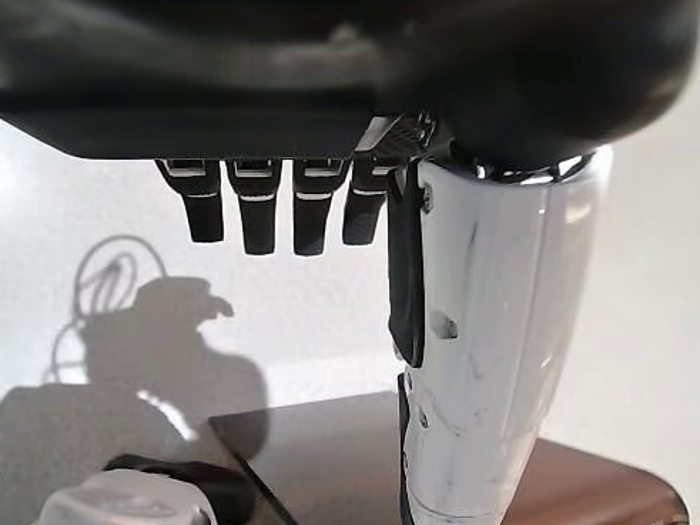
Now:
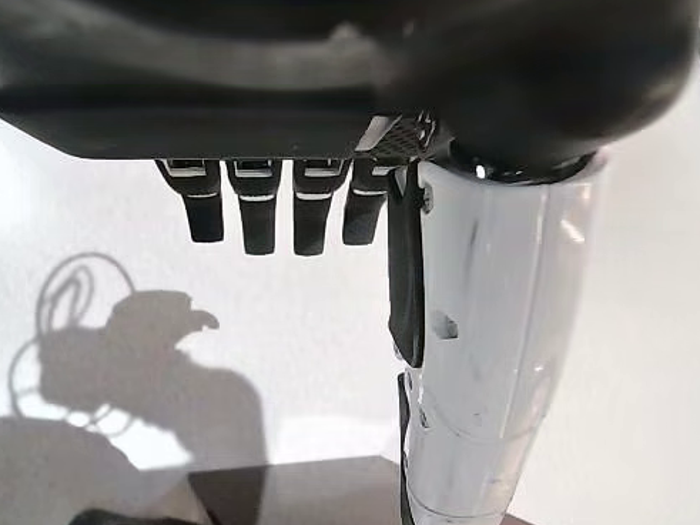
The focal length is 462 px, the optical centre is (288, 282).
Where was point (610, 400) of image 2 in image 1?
[616, 320]
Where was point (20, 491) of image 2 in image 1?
[56, 444]
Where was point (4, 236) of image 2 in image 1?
[9, 212]
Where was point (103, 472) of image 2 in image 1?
[129, 422]
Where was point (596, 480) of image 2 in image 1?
[605, 397]
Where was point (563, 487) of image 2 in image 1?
[572, 406]
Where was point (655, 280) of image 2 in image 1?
[659, 198]
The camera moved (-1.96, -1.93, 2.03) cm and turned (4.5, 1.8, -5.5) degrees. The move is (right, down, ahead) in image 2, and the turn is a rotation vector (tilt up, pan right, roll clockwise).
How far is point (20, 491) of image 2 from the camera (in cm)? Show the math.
Same point in image 1: (56, 444)
Lens distortion: small
Without the rotation = (56, 444) rotated by (-4.5, -1.8, 5.5) degrees = (13, 464)
Disparity in y = 464 − 491 = -27 px
Pixels from centre = 464 − 282 = 182 px
Depth = (focal length × move down − pixels from centre × move ahead) / disparity = (462 × (-1.93) − 182 × 2.03) / (-27) = (-891.66 − 369.46) / (-27) = -1261.12 / (-27) = 46.7 cm
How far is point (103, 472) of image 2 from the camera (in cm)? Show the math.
Same point in image 1: (129, 422)
Lens distortion: small
Without the rotation = (129, 422) rotated by (-4.5, -1.8, 5.5) degrees = (93, 447)
Disparity in y = 447 − 472 = -25 px
Pixels from centre = 447 − 282 = 165 px
Depth = (focal length × move down − pixels from centre × move ahead) / disparity = (462 × (-1.93) − 165 × 2.03) / (-25) = (-891.66 − 334.95) / (-25) = -1226.61 / (-25) = 49.1 cm
